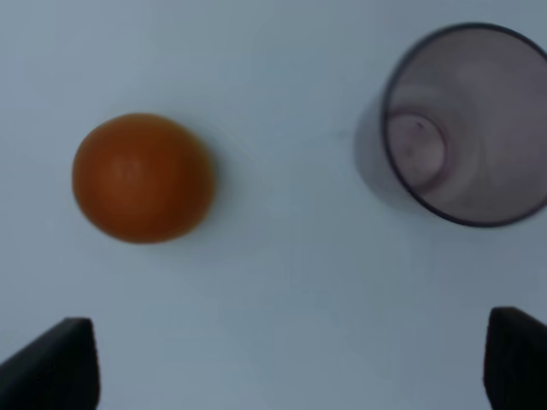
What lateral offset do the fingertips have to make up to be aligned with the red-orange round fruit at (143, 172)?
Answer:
Left by 0.060 meters.
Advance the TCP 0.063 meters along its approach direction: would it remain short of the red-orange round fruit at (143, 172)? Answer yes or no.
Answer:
Yes.
